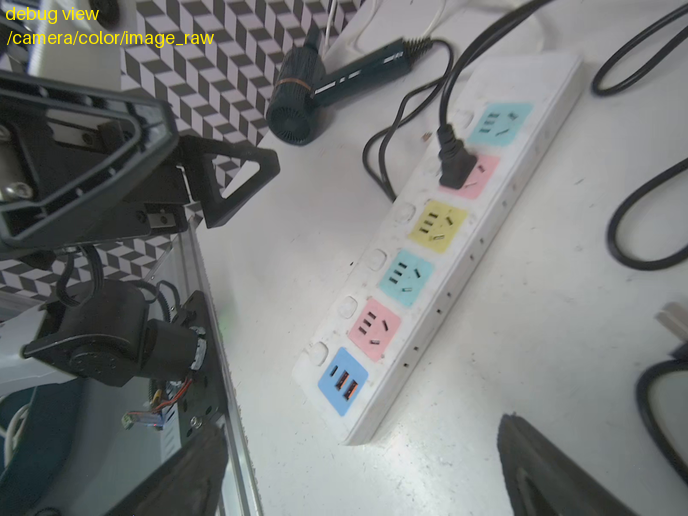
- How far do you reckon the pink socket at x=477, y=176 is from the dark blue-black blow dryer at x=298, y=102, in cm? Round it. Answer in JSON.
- {"answer_cm": 26}
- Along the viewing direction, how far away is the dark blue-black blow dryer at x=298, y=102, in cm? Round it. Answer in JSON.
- {"answer_cm": 38}
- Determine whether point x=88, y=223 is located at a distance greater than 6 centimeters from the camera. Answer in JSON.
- {"answer": true}
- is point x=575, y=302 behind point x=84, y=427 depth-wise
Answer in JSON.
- {"answer": false}
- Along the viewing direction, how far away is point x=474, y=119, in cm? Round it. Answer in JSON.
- {"answer_cm": 23}
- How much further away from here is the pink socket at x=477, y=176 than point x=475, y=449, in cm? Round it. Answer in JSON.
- {"answer_cm": 4}
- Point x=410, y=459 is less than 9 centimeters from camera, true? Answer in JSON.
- {"answer": false}
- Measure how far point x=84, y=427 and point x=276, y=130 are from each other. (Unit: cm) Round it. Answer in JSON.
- {"answer_cm": 51}
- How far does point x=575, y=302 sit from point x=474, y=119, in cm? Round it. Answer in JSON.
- {"answer_cm": 15}
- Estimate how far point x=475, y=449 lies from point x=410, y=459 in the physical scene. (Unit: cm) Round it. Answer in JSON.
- {"answer_cm": 4}
